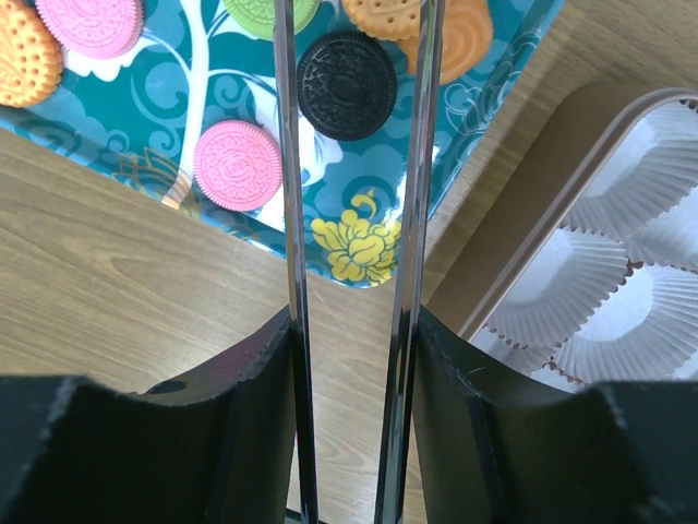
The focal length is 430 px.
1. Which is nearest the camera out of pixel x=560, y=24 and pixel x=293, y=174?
Pixel x=293, y=174
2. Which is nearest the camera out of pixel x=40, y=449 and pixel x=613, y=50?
Pixel x=40, y=449
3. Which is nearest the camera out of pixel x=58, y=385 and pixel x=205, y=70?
Pixel x=58, y=385
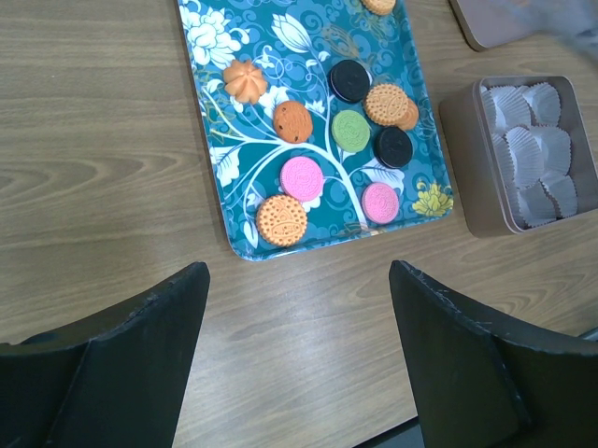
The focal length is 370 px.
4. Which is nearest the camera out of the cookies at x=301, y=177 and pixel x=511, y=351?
Pixel x=511, y=351
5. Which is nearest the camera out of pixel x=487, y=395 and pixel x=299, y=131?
Pixel x=487, y=395
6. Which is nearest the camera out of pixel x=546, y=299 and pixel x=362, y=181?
Pixel x=362, y=181
